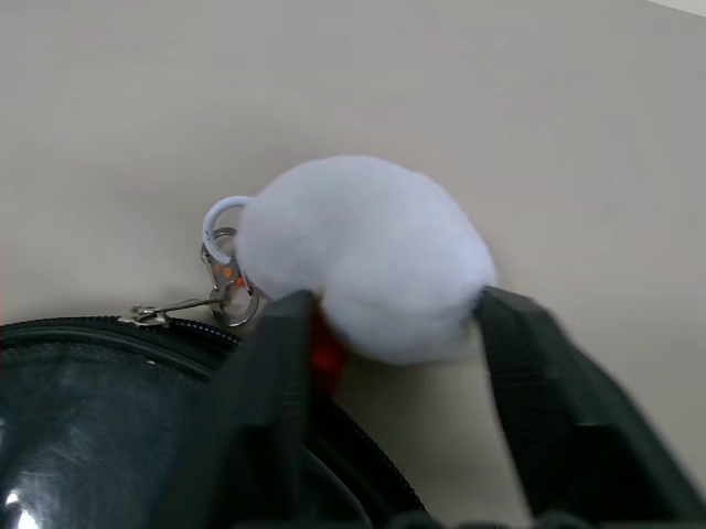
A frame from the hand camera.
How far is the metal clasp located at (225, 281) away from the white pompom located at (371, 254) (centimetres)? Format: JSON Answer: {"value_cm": 5.1}
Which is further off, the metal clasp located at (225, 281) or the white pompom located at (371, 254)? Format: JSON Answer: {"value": "metal clasp"}
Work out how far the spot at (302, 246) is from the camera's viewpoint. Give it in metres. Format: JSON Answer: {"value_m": 0.102}
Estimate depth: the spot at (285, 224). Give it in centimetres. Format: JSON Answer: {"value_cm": 10.3}
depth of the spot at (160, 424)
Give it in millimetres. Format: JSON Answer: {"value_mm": 108}
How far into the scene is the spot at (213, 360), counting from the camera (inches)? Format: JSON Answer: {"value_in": 4.0}
